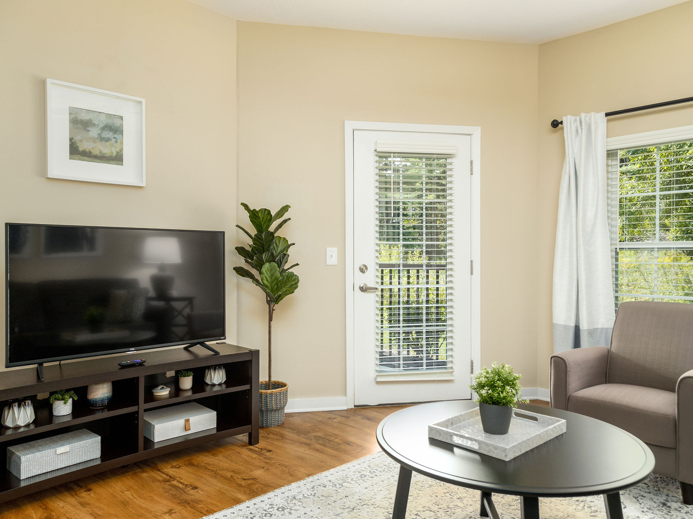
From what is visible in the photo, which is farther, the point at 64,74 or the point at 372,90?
the point at 372,90

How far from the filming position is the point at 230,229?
3357 mm

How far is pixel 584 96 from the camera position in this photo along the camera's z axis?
12.0 feet

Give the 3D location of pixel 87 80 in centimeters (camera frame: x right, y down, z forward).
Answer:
(-144, -100, 271)

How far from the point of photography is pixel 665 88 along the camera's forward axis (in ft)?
10.7

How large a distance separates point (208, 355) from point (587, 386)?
6.89 ft

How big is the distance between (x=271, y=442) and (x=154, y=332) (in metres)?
0.94

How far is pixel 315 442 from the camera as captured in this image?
9.43 feet

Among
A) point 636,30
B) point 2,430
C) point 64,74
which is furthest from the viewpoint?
point 636,30

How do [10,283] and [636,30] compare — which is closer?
[10,283]

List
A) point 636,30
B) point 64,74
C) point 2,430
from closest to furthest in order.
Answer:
point 2,430, point 64,74, point 636,30

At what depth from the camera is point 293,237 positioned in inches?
138

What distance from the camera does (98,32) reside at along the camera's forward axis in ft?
9.02

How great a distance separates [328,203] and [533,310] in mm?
1856

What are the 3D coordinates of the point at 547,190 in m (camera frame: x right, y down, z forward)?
(1.59, -0.55, 3.85)

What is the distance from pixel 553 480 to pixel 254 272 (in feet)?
8.10

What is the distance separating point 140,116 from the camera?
290 centimetres

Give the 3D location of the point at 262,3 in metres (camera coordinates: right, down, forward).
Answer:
(-0.55, -1.67, 3.18)

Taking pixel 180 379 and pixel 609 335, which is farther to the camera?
pixel 609 335

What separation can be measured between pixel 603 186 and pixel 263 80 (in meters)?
2.54

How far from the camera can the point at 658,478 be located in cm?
238

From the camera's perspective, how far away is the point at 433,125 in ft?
12.0

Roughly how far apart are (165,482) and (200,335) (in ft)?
2.64
